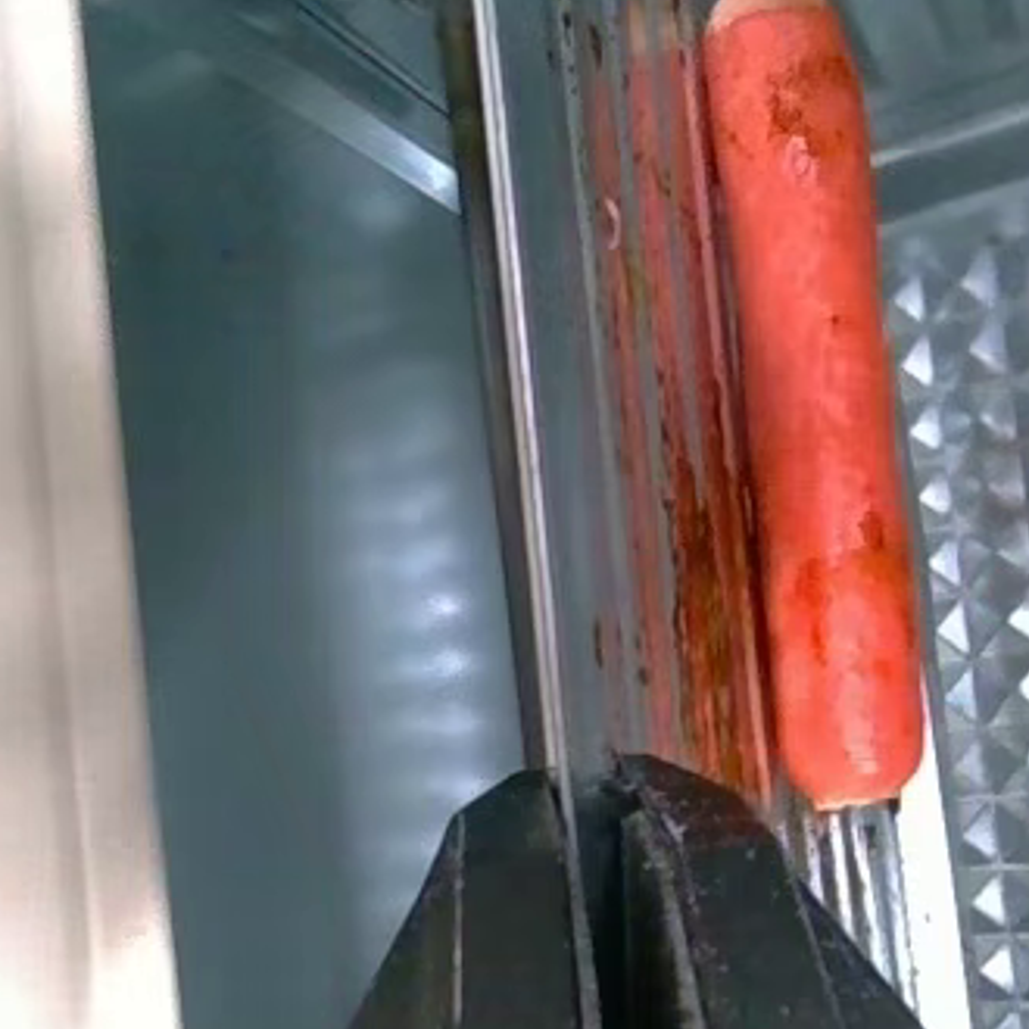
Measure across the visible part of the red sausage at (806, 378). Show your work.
Physical size ≈ 1.5 cm
Edges: (744, 385), (886, 369)
Size in pixels = √((886 − 744)² + (385 − 369)²) = 143 px
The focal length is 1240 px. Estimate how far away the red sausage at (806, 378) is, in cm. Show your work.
Depth = focal length × physical size / size in pixels = 1240 × 1.5 / 143 = 13.0 cm
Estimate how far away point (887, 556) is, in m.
0.13
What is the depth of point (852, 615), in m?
0.13
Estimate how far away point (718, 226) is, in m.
0.14
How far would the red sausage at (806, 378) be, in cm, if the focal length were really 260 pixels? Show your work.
Depth = focal length × physical size / size in pixels = 260 × 1.5 / 143 = 2.7 cm
